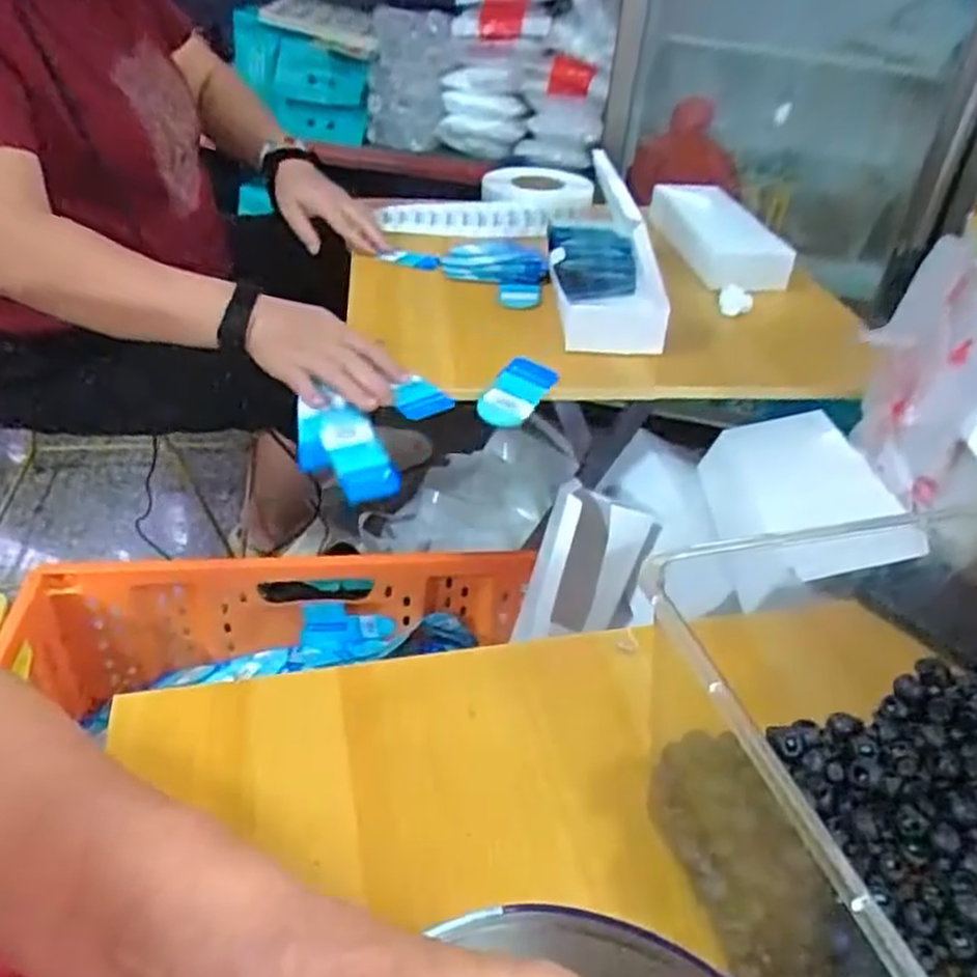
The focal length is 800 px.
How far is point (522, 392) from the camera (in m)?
0.752
